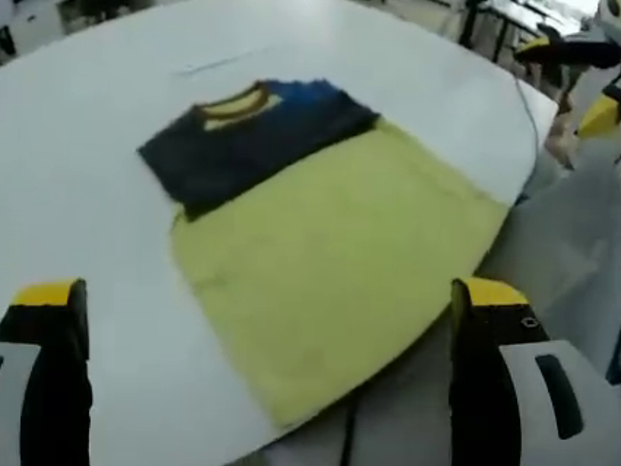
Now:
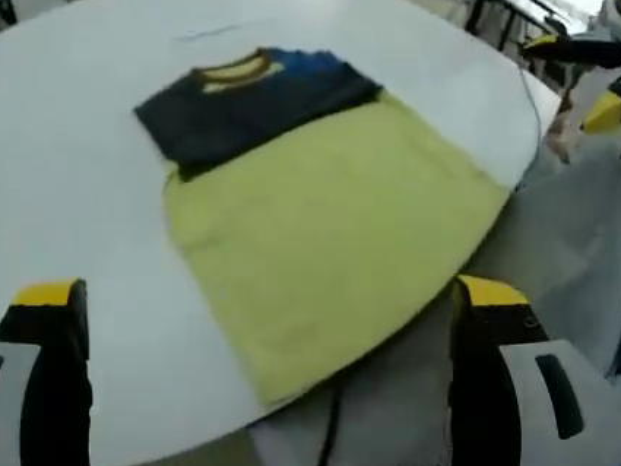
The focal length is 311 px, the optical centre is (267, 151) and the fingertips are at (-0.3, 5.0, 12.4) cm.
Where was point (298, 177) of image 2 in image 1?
[300, 211]
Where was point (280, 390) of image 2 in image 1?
[291, 414]
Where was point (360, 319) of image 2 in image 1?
[364, 344]
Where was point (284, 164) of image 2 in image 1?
[286, 199]
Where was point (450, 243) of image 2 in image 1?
[450, 265]
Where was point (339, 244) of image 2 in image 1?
[341, 275]
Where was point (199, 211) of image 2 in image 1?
[206, 250]
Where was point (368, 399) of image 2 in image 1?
[381, 415]
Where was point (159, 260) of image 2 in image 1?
[170, 298]
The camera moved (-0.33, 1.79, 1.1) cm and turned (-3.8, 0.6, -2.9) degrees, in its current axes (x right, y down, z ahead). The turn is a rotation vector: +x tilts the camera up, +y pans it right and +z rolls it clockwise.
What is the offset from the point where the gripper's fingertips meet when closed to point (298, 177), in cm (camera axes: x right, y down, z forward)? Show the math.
In image 1: (300, 211)
Lens distortion: too large to triangulate
Estimated depth ~ 33.1 cm
Right of the camera = (x - centre x) * depth / focal length = (298 - 267) * 33.1 / 311 = 3.3 cm
Down from the camera = (y - centre y) * depth / focal length = (177 - 151) * 33.1 / 311 = 2.8 cm
Offset = (right, down, depth) - fingertips = (3.3, 2.8, 33.1) - (-0.3, 5.0, 12.4) = (3.6, -2.2, 20.7) cm
If I closed now, would that point be between the fingertips? no
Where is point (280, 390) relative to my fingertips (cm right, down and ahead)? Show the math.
In image 1: (291, 414)
Lens distortion: too large to triangulate
Estimated depth ~ 18.2 cm
Right of the camera ~ 1.0 cm
Down from the camera ~ 18.0 cm
Offset = (right, down, depth) - fingertips = (1.0, 18.0, 18.2) - (-0.3, 5.0, 12.4) = (1.3, 13.0, 5.8) cm
If I closed now, would that point be between the fingertips? no
